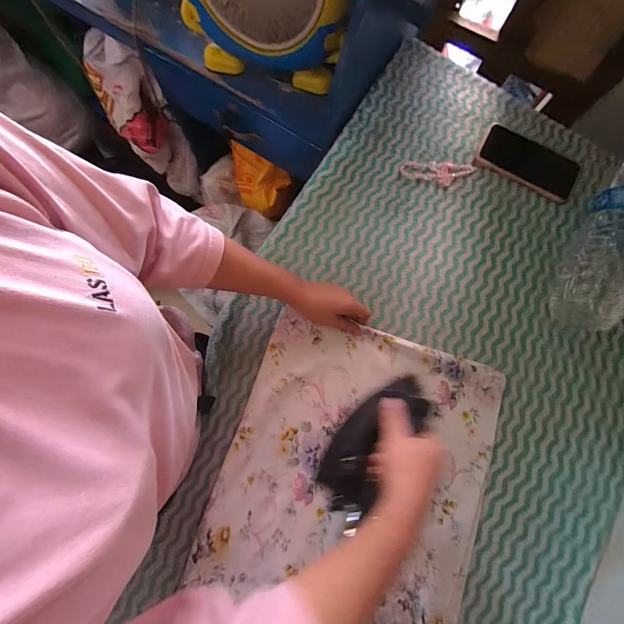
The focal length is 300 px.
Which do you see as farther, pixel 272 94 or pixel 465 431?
pixel 272 94

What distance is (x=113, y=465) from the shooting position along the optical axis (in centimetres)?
18.1

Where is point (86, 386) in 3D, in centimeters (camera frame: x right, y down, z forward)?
(-13.1, 4.3, 17.6)

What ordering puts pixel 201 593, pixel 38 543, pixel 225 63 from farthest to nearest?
1. pixel 225 63
2. pixel 201 593
3. pixel 38 543

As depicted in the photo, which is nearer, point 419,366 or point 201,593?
point 201,593

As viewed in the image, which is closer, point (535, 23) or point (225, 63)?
point (225, 63)

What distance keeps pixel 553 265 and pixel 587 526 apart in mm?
369

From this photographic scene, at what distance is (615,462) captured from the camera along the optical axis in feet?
1.383

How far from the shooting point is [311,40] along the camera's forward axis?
0.460 m

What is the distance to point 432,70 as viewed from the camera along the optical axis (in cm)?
53.6

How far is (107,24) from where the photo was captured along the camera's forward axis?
562 millimetres

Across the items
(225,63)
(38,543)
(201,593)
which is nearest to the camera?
(38,543)

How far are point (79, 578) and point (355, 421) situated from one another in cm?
34.2

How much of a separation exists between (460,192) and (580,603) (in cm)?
58.9

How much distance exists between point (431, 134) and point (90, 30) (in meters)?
0.691

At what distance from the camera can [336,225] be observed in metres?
0.495

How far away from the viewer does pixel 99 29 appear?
0.581 m

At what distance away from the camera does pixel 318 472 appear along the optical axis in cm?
42.7

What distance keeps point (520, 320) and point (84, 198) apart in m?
0.561

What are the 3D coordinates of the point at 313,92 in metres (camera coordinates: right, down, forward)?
(0.002, -0.391, 0.540)

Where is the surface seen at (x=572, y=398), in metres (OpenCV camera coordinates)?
(0.377, 0.125, 0.439)

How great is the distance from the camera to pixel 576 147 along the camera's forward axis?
519 mm

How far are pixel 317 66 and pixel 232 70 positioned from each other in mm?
147
